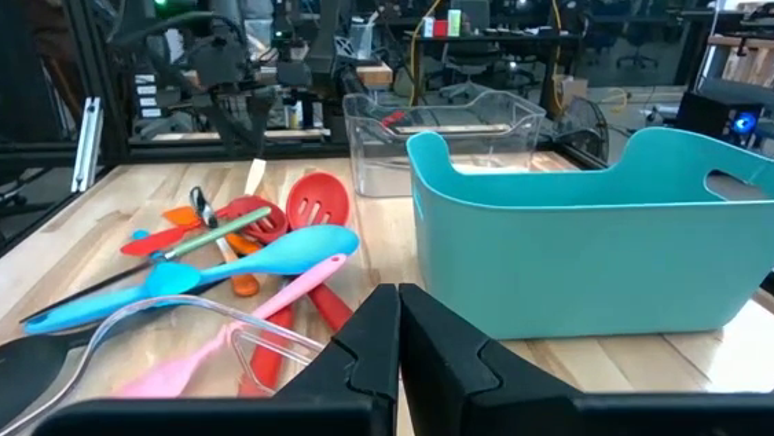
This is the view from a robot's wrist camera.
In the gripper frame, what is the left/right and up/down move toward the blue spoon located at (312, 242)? Left by 0.055 metres; down by 0.092 metres.
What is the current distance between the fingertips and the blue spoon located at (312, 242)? 0.294 metres.
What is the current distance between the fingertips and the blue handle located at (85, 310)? 0.319 metres.
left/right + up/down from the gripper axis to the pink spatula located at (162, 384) Left by 0.142 metres; down by 0.140 metres.
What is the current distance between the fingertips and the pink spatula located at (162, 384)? 0.245 metres.
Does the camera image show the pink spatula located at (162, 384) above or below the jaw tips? Below.
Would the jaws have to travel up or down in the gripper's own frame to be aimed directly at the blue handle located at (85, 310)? Down.
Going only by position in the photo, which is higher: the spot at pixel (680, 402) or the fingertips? The fingertips.
